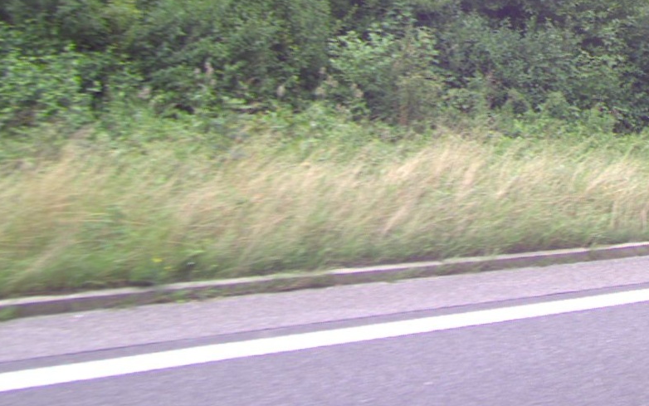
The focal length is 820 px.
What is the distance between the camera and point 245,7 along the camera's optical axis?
1116cm

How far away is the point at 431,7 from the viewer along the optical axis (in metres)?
14.2

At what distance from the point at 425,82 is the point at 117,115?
4423 mm

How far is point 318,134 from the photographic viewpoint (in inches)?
430

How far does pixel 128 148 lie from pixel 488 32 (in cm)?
693

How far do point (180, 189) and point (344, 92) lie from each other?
499cm

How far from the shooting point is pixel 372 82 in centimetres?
1196

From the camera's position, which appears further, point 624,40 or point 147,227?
point 624,40

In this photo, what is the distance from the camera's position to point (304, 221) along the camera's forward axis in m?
7.09

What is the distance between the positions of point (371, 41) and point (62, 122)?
574 centimetres

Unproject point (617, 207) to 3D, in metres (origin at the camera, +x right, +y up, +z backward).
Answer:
(3.12, -0.08, -8.43)

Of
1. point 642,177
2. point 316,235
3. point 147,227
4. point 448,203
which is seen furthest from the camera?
point 642,177

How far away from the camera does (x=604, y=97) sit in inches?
549

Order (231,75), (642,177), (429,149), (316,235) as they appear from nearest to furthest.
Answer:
(316,235)
(642,177)
(429,149)
(231,75)

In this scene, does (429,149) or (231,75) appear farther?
(231,75)

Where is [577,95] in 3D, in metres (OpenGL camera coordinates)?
(4.29, 1.72, -13.38)

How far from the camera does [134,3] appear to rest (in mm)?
10978

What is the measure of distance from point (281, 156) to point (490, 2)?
7095 mm

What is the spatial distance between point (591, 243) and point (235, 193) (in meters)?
3.43

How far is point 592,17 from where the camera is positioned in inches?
598

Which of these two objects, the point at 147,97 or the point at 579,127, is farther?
the point at 579,127

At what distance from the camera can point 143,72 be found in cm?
1087

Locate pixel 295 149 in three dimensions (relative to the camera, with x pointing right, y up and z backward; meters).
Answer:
(-0.31, 0.59, -9.70)
